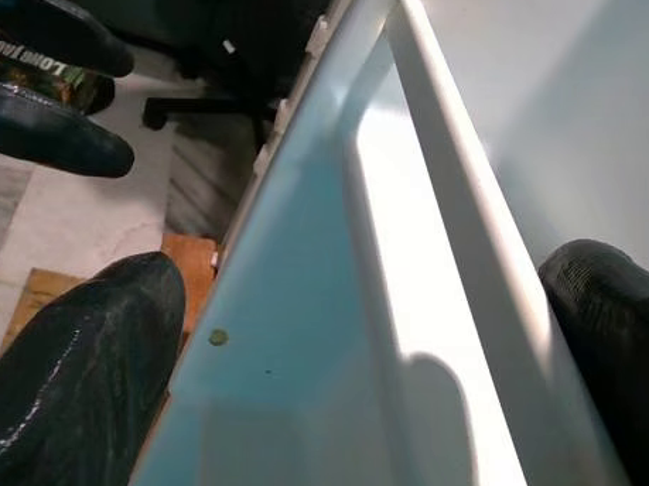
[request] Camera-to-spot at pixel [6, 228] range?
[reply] about 42.6 in
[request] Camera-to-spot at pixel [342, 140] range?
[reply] about 8.3 in
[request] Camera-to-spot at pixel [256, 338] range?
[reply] about 11.6 in
